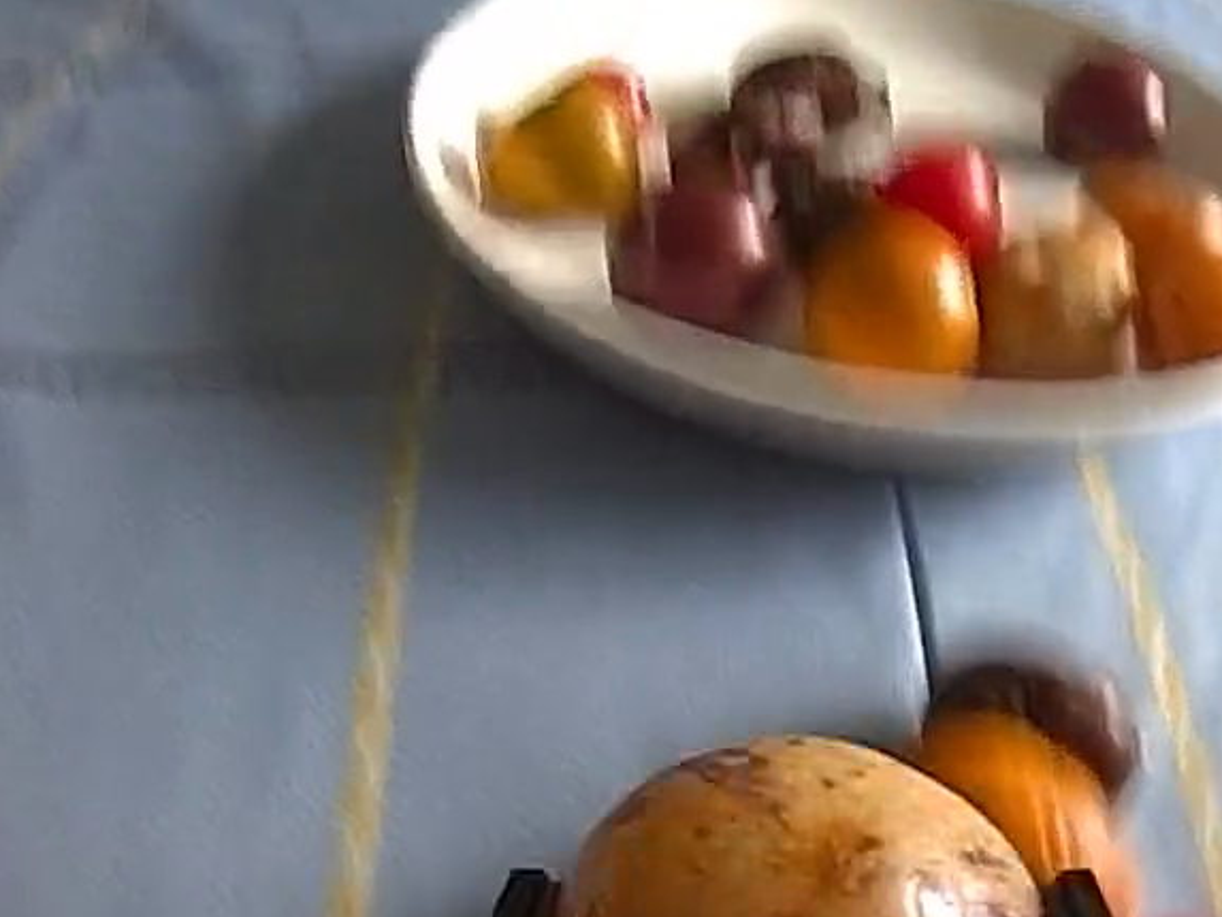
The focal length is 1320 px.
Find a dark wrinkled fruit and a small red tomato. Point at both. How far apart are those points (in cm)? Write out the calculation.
Dark wrinkled fruit: at (1071, 704), depth ~ 21.6 cm
Small red tomato: at (952, 184), depth ~ 29.1 cm
Gap in the image plane ~ 11.3 cm
Depth gap = 29.1 - 21.6 = 7.5 cm
Distance = sqrt(gap in the image plane**2 + depth gap**2) = sqrt(11.3**2 + 7.5**2) = 13.6 cm
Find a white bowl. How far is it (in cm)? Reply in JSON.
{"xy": [681, 11], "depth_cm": 39.9}
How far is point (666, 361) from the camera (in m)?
0.260
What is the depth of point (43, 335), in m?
0.293
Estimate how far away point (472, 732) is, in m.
0.235
